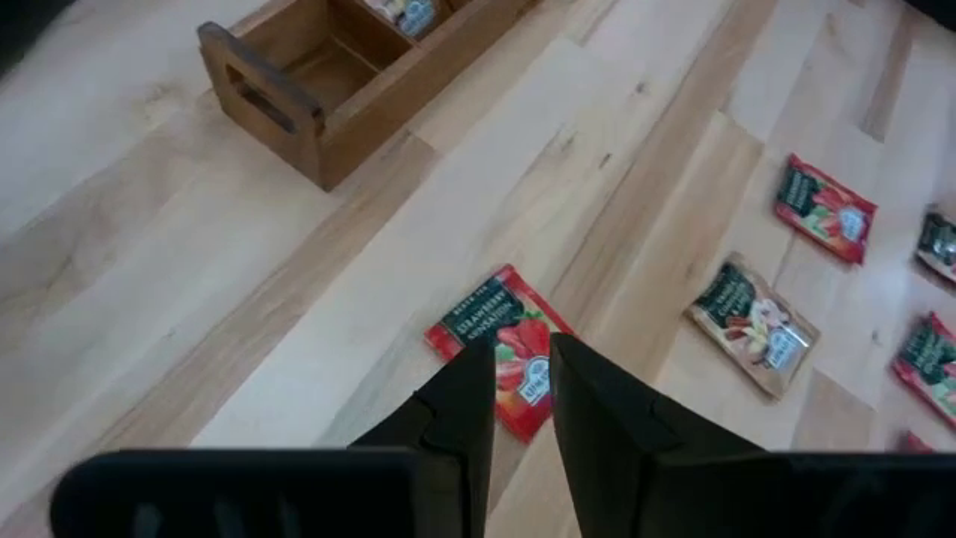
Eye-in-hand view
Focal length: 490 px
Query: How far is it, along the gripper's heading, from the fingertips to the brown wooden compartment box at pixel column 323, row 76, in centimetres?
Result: That'd be 21.7 cm.
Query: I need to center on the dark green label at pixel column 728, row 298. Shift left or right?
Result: Right, judging by the image.
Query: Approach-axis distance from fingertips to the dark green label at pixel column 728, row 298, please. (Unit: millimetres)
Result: About 181 mm along the axis.
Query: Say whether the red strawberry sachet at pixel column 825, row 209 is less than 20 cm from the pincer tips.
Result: No
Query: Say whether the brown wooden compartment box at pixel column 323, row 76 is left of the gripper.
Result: Yes
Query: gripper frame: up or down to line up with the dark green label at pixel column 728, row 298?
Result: For pointing at the dark green label at pixel column 728, row 298, the required vertical shift in gripper coordinates is down.
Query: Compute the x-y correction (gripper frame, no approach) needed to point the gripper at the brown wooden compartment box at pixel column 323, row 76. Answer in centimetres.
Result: Move the gripper 10.6 cm to the left and 6.8 cm up.
